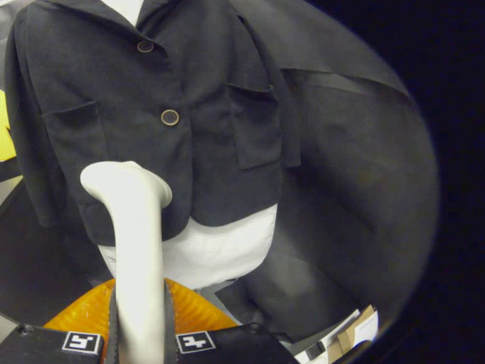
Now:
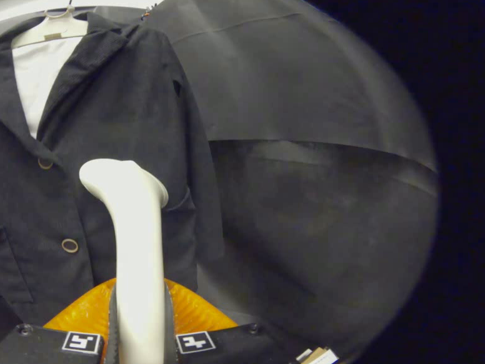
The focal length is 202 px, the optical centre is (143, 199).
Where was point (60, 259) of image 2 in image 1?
[157, 132]
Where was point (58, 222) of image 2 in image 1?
[159, 92]
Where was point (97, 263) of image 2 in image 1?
[196, 141]
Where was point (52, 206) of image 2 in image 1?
[153, 80]
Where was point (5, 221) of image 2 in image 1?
[99, 97]
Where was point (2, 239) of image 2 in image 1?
[93, 115]
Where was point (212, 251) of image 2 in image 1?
[291, 154]
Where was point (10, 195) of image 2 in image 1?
[108, 72]
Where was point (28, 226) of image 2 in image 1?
[126, 100]
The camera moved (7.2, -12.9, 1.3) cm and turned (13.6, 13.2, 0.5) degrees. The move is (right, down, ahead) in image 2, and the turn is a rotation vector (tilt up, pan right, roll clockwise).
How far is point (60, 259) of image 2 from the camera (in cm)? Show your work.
In image 1: (157, 132)
Lens distortion: too large to triangulate
Estimated depth ≈ 24.7 cm
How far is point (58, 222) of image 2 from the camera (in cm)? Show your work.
In image 1: (159, 92)
Lens distortion: too large to triangulate
Estimated depth ≈ 23.8 cm
